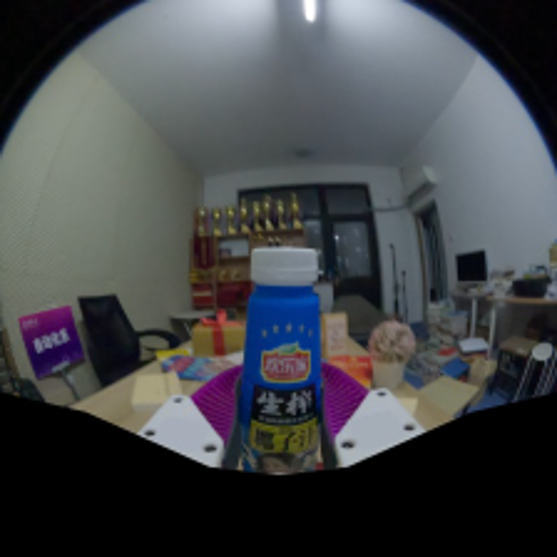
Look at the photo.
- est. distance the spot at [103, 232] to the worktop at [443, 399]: 259cm.
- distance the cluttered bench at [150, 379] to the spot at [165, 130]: 290cm.
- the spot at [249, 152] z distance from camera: 297cm.
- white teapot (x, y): Not found.
